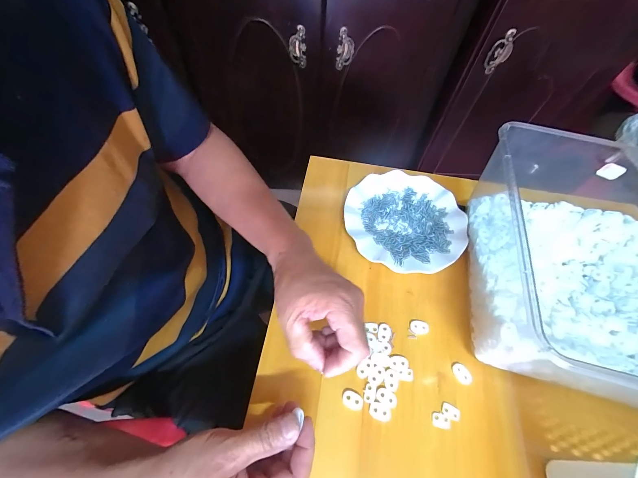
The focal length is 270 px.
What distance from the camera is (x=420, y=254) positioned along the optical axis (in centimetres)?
39.0

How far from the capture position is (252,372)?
15.43 inches

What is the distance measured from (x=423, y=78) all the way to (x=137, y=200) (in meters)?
0.746

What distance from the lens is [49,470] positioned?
21.3 cm

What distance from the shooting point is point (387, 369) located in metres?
0.318

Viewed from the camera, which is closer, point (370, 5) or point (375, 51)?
point (370, 5)

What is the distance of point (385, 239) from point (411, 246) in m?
0.039

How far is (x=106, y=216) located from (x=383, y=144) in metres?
0.802

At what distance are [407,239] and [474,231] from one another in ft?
0.299

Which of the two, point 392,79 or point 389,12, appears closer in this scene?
point 389,12

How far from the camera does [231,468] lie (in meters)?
0.205

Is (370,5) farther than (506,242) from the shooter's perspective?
Yes

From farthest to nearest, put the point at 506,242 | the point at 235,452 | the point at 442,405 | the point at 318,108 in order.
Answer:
the point at 318,108, the point at 506,242, the point at 442,405, the point at 235,452

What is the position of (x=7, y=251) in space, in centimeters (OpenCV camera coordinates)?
(-16.3, 0.7, 14.1)

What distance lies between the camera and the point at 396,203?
0.450 metres

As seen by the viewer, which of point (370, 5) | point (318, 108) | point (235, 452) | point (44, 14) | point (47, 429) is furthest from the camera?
point (318, 108)

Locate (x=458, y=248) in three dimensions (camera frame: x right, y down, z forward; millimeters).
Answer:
(201, 13, 391)

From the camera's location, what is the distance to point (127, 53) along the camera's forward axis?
20.7 cm

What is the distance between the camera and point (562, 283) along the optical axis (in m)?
0.352

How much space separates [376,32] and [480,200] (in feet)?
1.561

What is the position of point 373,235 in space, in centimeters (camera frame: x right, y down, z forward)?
(8.3, -0.5, 41.1)

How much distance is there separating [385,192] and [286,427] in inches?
14.04

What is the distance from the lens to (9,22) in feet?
0.471
